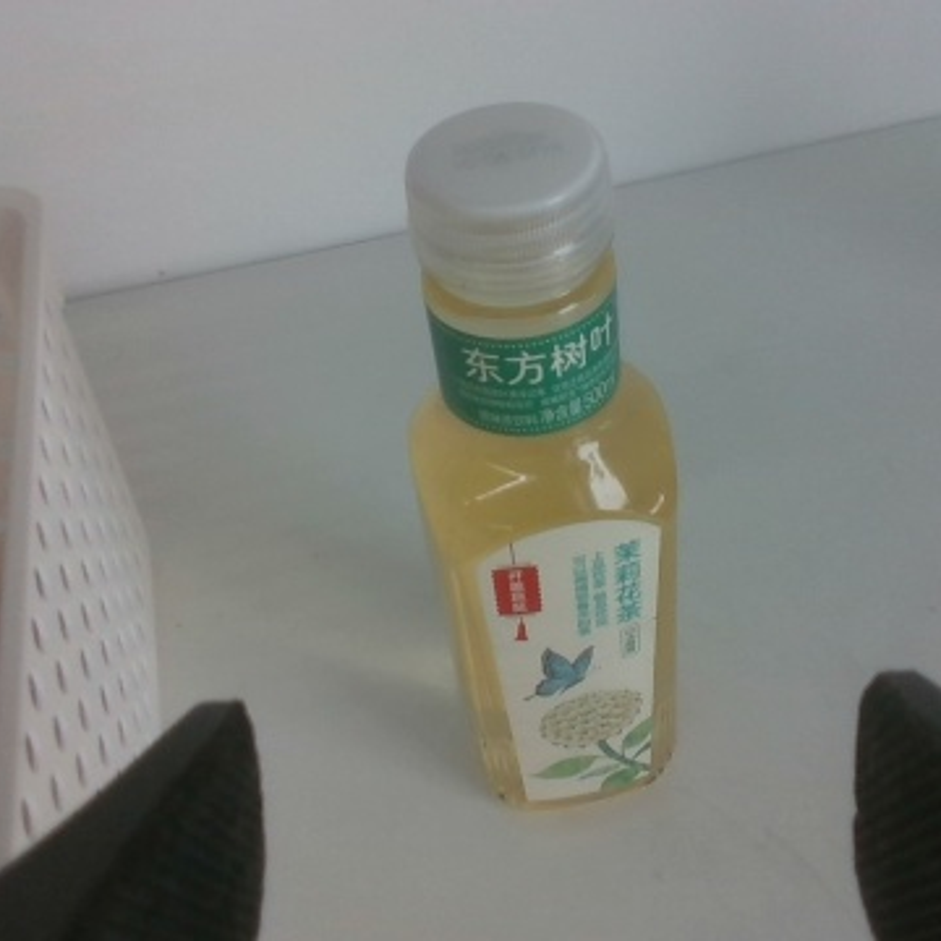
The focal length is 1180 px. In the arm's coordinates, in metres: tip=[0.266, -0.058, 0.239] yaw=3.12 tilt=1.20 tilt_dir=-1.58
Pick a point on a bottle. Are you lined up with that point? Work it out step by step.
Bottle: pixel (542, 440)
Where the gripper would land if it went straight down: below the image
Gap right in the image: about -0.004 m
Gap up in the image: about 0.115 m
Image right, in the arm's axes = (cos(yaw), sin(yaw)) = (cos(3.12), sin(3.12)) = (-1.000, 0.022)
Image up, in the arm's axes = (-sin(yaw), cos(yaw)) = (-0.022, -1.000)
Move = gap right * image right + gap up * image up = -0.004 * (-1.000, 0.022) + 0.115 * (-0.022, -1.000) = (0.001, -0.115) m
Goal = tip + move = (0.266, -0.058) + (0.001, -0.115) = (0.267, -0.173) m
Distance to move = sqrt(0.001^2 + (-0.115)^2) = 0.115 m
Lined up (within 0.02 m)? 0.115 >= 0.02, so no
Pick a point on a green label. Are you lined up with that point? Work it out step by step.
Green label: pixel (524, 388)
Where the gripper would land if it went straight down: below the image
Gap right in the image: about -0.007 m
Gap up in the image: about 0.114 m
Image right, in the arm's axes = (cos(yaw), sin(yaw)) = (cos(3.12), sin(3.12)) = (-1.000, 0.022)
Image up, in the arm's axes = (-sin(yaw), cos(yaw)) = (-0.022, -1.000)
Move = gap right * image right + gap up * image up = -0.007 * (-1.000, 0.022) + 0.114 * (-0.022, -1.000) = (0.004, -0.114) m
Goal = tip + move = (0.266, -0.058) + (0.004, -0.114) = (0.270, -0.172) m
Distance to move = sqrt(0.004^2 + (-0.114)^2) = 0.114 m
Lined up (within 0.02 m)? 0.114 >= 0.02, so no
